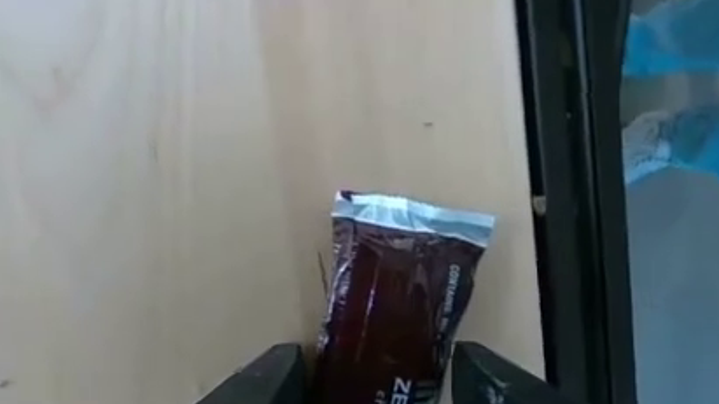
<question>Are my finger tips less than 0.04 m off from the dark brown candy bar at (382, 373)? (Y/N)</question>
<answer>Y.</answer>
